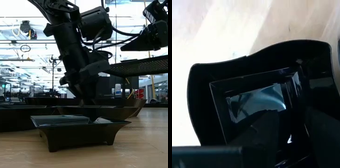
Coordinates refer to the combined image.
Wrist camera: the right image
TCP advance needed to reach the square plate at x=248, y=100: 0.5 in
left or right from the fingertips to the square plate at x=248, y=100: Left
